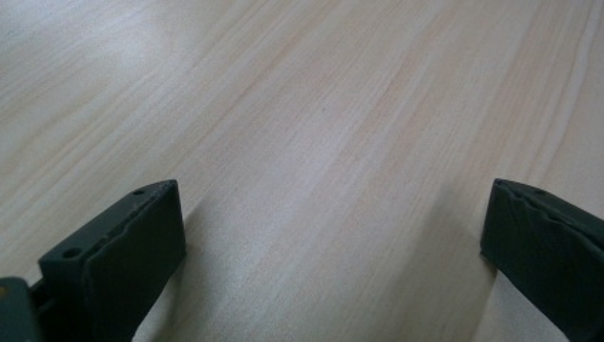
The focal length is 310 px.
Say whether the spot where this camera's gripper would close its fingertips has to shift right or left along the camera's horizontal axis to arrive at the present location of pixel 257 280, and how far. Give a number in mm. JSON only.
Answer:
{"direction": "left", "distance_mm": 24}

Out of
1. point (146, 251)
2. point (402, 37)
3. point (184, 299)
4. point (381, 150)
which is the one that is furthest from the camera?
point (402, 37)

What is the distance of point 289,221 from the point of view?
10.4 cm

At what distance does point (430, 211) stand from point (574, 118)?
2.92 inches

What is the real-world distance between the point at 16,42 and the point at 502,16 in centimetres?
22.6

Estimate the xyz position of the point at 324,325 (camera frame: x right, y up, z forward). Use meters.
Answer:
(0.006, -0.045, 0.090)

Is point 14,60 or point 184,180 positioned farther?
point 14,60

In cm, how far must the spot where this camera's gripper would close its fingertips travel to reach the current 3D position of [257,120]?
4.0

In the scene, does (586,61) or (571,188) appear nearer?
(571,188)

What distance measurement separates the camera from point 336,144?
11.7 centimetres

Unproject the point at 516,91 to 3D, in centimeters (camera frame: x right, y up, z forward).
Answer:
(8.9, 3.3, 12.7)

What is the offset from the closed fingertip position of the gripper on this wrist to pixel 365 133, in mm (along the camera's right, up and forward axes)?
(15, 22, 6)

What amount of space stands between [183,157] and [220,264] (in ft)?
0.139

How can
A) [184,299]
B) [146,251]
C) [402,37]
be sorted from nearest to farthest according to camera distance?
1. [146,251]
2. [184,299]
3. [402,37]

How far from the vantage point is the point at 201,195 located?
0.108 meters

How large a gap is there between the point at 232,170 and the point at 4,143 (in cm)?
8.9

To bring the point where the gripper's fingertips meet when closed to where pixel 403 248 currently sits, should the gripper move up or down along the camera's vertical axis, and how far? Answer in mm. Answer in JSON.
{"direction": "down", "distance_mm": 18}

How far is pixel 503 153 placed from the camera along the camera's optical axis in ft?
0.376

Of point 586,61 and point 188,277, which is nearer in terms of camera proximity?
point 188,277

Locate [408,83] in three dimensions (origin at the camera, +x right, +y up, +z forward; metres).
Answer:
(0.044, 0.037, 0.130)

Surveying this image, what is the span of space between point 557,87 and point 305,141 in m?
0.109

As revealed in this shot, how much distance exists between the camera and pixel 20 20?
146 mm

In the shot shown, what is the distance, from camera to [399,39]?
0.461ft

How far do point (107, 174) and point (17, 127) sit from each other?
0.045 m

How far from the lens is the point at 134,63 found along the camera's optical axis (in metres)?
0.135

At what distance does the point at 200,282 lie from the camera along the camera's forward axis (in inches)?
3.75

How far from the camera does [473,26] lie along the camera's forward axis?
14.4cm
